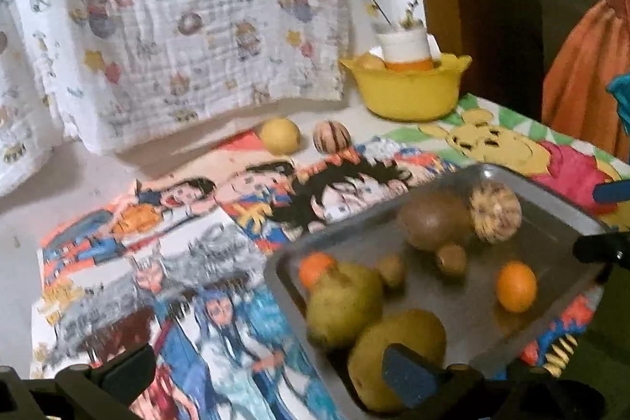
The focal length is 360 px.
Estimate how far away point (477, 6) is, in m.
0.460
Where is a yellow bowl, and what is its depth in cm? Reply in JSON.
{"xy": [410, 87], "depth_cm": 45.3}
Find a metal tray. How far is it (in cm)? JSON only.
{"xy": [555, 234], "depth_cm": 26.0}
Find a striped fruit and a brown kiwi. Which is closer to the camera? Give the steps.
Striped fruit: pixel (332, 136), depth ~ 46.0 cm
Brown kiwi: pixel (434, 220), depth ~ 26.6 cm
Compare the depths: 26.6 < 46.0
Closer to the camera: brown kiwi
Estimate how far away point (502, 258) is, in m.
0.264
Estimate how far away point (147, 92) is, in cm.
40.8
